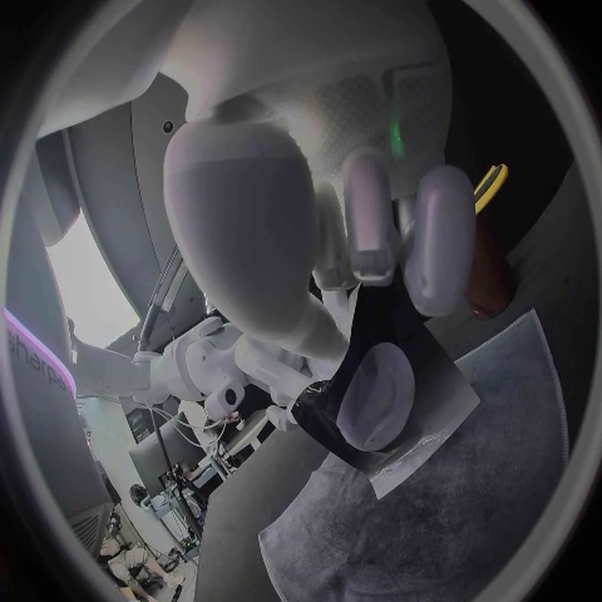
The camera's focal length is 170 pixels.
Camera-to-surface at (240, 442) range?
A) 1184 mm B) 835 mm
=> A)
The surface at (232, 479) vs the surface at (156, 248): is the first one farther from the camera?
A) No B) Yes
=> A)
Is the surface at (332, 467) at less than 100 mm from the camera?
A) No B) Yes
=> A)
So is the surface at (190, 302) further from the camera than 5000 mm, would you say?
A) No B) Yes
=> A)
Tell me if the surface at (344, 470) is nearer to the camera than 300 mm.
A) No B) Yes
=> B)
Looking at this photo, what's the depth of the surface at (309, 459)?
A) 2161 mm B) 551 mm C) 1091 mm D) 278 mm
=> D)
